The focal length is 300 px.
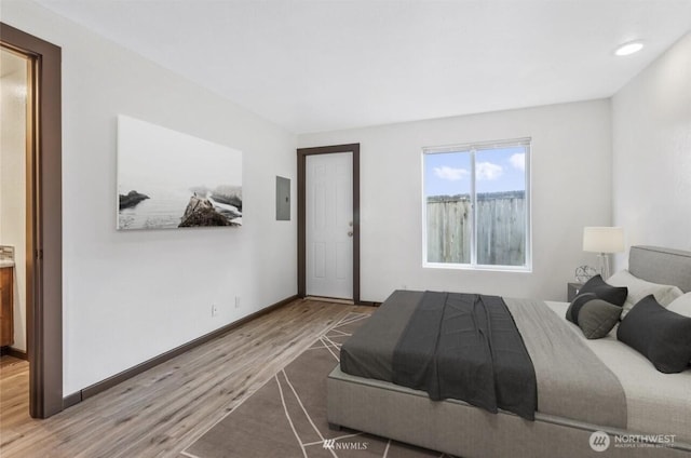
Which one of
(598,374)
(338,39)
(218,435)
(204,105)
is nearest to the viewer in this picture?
(598,374)

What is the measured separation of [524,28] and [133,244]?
3.42 m

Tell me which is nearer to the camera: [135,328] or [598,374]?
[598,374]

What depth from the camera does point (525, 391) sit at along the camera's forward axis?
1475 mm

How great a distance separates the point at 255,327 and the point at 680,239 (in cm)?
402

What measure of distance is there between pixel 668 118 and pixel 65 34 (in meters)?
4.57

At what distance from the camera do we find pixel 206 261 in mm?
3189

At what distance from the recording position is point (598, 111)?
354 centimetres

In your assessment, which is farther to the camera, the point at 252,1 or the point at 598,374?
the point at 252,1

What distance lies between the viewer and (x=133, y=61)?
2488 mm

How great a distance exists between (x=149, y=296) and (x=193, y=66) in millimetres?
2058

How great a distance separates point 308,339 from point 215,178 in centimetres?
196

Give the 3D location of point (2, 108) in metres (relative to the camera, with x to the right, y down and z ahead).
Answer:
(-3.01, -1.06, 2.68)

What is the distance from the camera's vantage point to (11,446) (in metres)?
1.71

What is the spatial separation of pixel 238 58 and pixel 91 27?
0.99 metres

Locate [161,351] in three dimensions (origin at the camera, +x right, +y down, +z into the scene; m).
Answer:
(-1.65, 1.10, 2.73)

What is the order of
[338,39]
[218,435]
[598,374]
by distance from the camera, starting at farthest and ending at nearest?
[338,39], [218,435], [598,374]

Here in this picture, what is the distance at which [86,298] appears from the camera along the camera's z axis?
7.18 ft

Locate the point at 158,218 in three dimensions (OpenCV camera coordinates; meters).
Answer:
(-1.61, -0.09, 2.62)

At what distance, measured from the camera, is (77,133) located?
214 cm

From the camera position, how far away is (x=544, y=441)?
1.44 metres

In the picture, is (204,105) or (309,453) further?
(204,105)

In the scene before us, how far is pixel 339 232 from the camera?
15.6 ft
